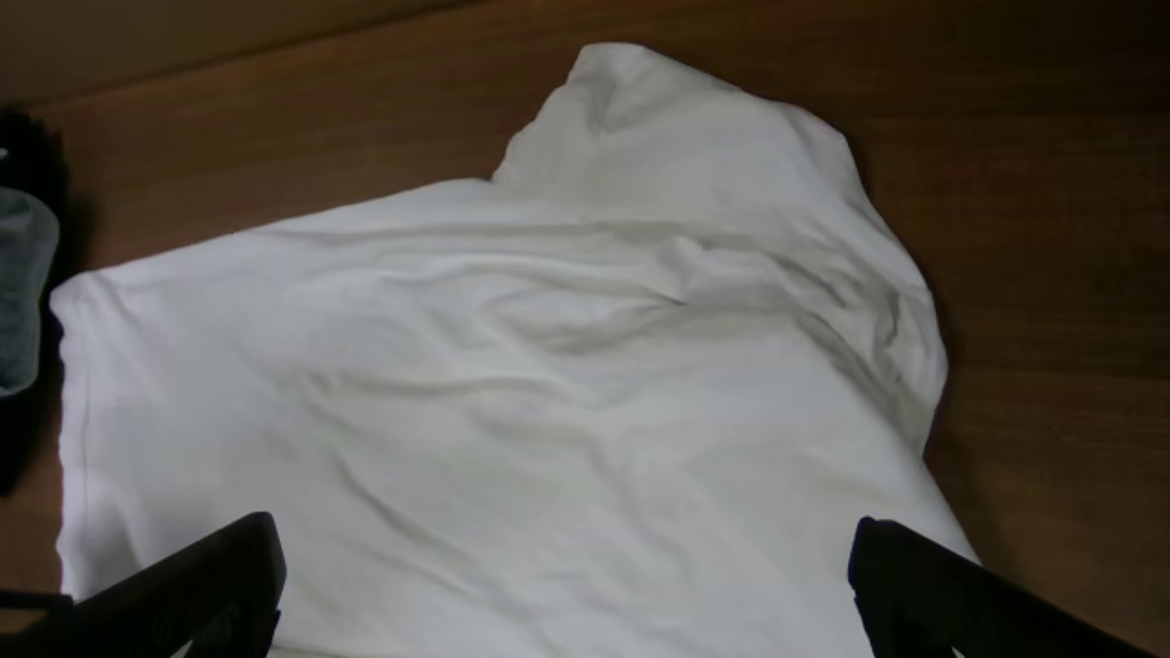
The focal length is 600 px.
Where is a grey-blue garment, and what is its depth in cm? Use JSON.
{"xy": [30, 229], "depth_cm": 49.3}
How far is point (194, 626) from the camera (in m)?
0.07
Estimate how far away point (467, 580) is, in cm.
34.4
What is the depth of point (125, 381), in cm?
47.2
